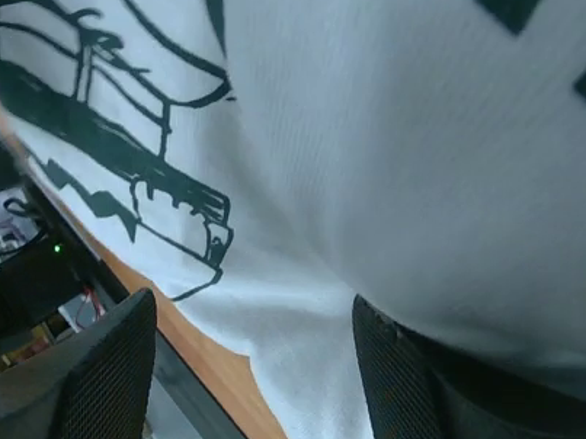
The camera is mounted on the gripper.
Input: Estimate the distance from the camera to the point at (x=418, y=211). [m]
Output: 0.082 m
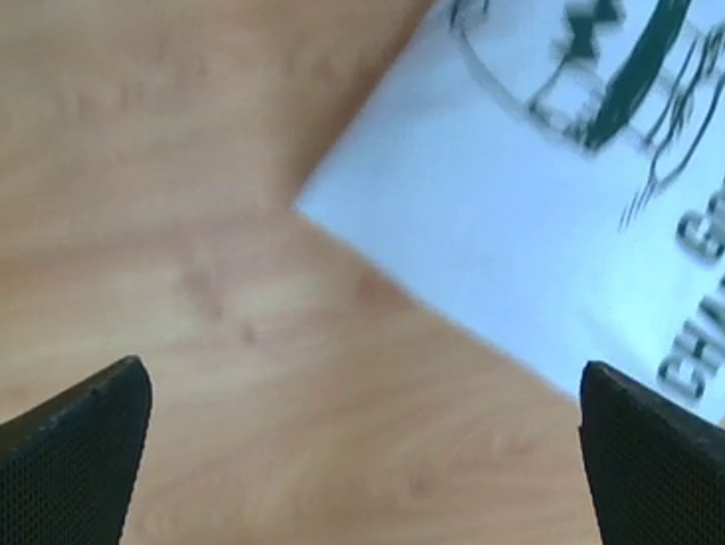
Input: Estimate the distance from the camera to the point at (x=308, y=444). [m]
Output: 0.385 m
